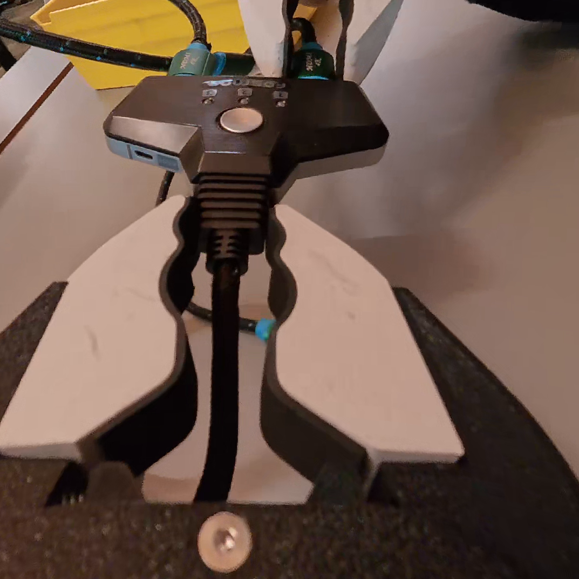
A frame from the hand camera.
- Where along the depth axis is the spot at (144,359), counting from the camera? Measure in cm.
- 7.4 cm
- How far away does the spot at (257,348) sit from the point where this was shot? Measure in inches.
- 9.7 in
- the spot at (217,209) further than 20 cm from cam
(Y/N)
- N
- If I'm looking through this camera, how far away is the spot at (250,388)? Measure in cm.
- 23.4 cm
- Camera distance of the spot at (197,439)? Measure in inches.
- 8.9 in
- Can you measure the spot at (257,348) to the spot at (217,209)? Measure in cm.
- 13.3 cm
